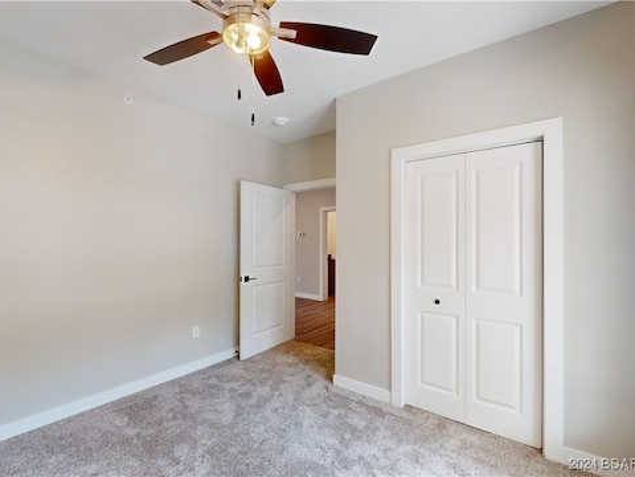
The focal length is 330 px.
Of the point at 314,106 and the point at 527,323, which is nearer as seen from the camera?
the point at 527,323

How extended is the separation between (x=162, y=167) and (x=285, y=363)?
7.47 ft

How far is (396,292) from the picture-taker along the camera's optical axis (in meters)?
2.57

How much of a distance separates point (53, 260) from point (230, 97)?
6.28 feet

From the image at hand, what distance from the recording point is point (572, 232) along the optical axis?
1933 millimetres

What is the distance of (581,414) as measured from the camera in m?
1.93

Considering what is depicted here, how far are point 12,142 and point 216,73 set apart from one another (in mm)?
1446

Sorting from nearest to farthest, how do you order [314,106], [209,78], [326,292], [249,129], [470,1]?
[470,1] → [209,78] → [314,106] → [249,129] → [326,292]

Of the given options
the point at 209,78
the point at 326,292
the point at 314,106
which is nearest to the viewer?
the point at 209,78

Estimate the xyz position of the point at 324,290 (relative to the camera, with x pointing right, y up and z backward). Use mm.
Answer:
(144, -1143, -7157)

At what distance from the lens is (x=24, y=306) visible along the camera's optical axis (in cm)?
213

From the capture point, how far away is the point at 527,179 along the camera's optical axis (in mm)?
2096

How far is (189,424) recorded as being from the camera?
225 centimetres

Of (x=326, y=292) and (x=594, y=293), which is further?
(x=326, y=292)

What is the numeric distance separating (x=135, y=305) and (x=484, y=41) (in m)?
3.29

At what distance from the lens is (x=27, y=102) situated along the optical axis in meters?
2.14

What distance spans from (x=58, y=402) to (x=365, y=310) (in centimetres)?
239

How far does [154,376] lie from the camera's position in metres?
2.86

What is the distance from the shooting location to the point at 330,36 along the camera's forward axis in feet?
4.92

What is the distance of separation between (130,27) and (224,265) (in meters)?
2.23

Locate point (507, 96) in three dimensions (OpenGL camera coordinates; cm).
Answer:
(122, 92, -216)

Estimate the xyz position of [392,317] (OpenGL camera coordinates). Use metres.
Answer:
(0.58, -0.62, -2.59)
